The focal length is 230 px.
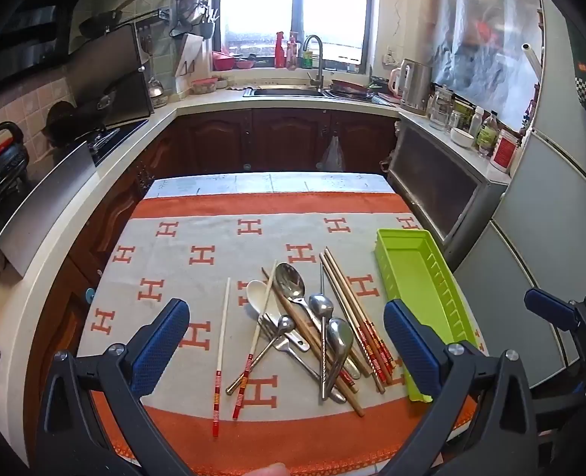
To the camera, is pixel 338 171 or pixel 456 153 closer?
pixel 456 153

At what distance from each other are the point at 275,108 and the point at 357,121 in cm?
40.0

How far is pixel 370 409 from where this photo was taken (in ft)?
0.74

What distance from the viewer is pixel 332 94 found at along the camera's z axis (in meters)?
1.08

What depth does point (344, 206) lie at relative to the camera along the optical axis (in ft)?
1.68

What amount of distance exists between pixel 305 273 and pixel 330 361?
0.15m

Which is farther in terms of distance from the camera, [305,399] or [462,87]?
[462,87]

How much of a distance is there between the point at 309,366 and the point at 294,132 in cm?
98.9

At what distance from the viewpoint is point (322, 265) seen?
1.284ft

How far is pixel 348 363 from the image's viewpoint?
27.2 cm

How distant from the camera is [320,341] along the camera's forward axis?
11.45 inches

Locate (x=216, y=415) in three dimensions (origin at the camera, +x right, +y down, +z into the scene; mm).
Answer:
(-90, 215, 208)

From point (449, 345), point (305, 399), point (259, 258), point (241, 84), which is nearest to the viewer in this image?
point (449, 345)

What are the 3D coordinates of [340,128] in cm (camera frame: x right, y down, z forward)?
(23.0, -52.3, 101.7)

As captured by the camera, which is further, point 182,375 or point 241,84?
point 241,84

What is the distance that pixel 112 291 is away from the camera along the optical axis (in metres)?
0.31

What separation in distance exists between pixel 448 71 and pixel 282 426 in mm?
1546

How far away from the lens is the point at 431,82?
0.89 meters

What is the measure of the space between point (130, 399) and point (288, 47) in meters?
1.63

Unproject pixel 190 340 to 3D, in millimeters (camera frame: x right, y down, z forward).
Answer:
(-142, 144, 280)

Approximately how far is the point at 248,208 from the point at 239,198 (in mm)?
45

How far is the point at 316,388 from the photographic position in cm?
24.8

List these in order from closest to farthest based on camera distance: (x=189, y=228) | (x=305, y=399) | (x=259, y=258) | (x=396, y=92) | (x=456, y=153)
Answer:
1. (x=305, y=399)
2. (x=259, y=258)
3. (x=189, y=228)
4. (x=456, y=153)
5. (x=396, y=92)
